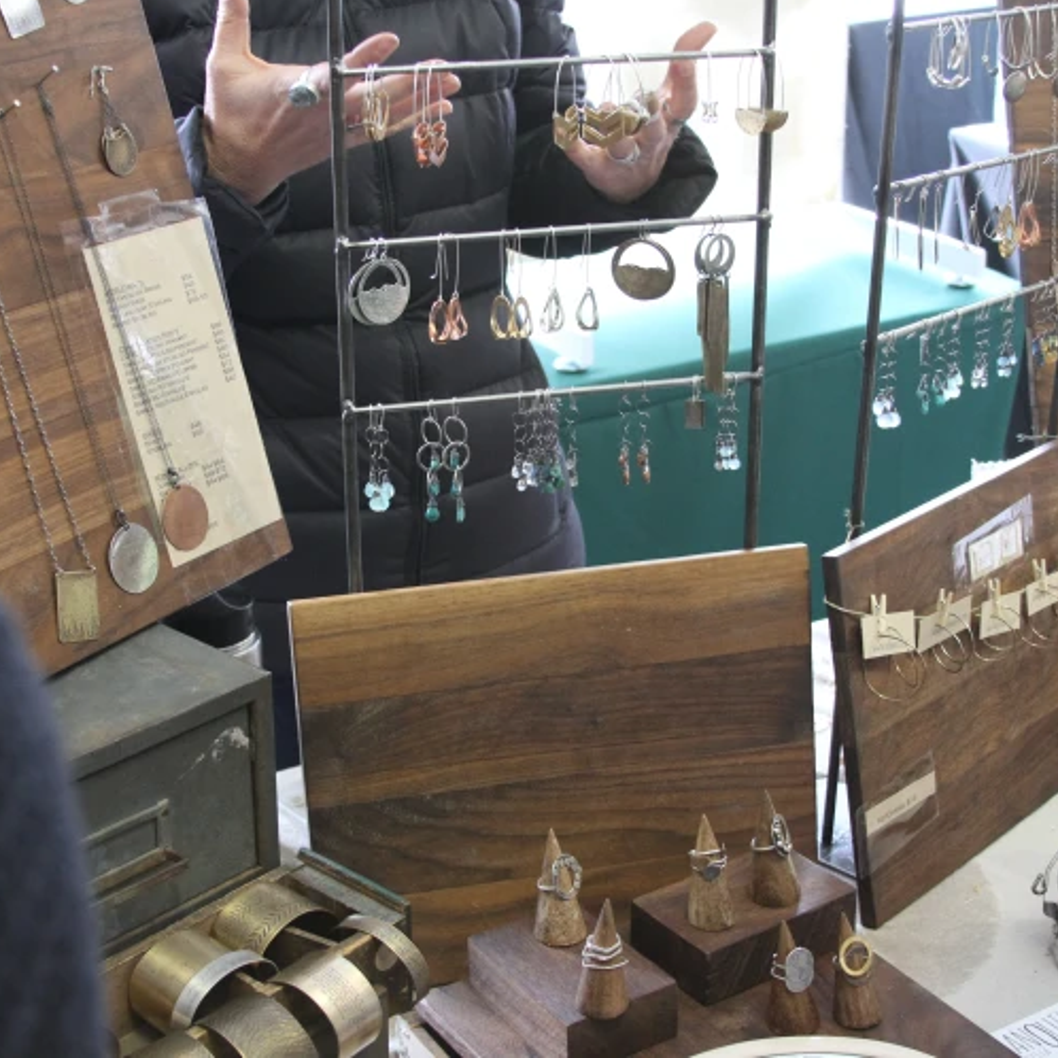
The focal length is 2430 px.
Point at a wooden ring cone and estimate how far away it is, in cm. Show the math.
Location: (557, 899)
Endpoints: (549, 827), (561, 944)
Size in pixels = √((561 - 549)² + (944 - 827)²) = 118 px
Physical size ≈ 5.3 cm
Depth = focal length · physical size / size in pixels = 2430 · 5.3 / 118 = 109.1 cm
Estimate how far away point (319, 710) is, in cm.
109.1
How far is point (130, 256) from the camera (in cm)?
109.3
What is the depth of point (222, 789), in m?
1.054
